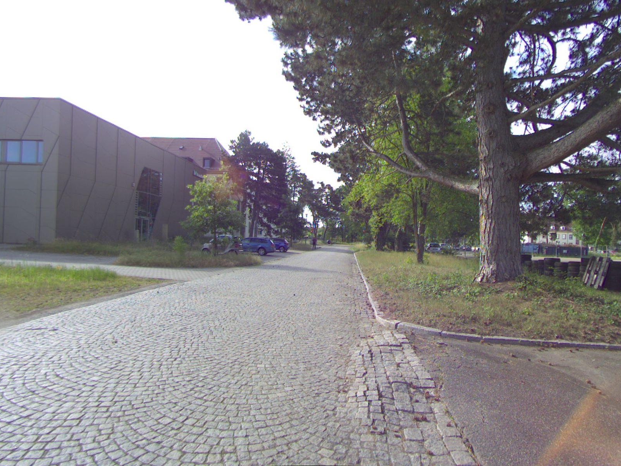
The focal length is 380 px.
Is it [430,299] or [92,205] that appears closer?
[430,299]

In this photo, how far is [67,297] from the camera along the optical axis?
26.8 ft

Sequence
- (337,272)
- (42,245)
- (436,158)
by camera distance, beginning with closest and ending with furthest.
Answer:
(337,272), (436,158), (42,245)

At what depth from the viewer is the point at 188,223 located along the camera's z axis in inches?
886

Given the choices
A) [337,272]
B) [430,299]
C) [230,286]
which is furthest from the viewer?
[337,272]

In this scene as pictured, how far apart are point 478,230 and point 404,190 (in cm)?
1145

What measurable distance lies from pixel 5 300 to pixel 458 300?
8.94 metres

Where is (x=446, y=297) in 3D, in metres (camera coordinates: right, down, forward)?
(2.78, 1.27, 7.76)

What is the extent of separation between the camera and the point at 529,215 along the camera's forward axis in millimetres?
14587

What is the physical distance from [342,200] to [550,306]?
41318 mm

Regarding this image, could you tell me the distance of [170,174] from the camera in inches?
1729

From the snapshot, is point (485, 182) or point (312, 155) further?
point (312, 155)

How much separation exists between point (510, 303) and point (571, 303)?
4.06ft

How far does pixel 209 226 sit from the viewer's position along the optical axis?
21797mm

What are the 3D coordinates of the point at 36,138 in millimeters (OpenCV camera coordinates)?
(-19224, -6405, 27185)

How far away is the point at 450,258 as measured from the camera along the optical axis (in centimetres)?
2253

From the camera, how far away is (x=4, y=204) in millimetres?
27051

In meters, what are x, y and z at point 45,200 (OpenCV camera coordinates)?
(-18.39, -2.15, 26.90)

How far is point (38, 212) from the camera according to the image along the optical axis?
88.6ft

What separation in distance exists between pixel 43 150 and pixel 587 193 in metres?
31.4

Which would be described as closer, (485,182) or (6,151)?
(485,182)

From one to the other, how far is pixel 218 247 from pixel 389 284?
1469 cm

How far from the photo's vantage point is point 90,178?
3052 centimetres
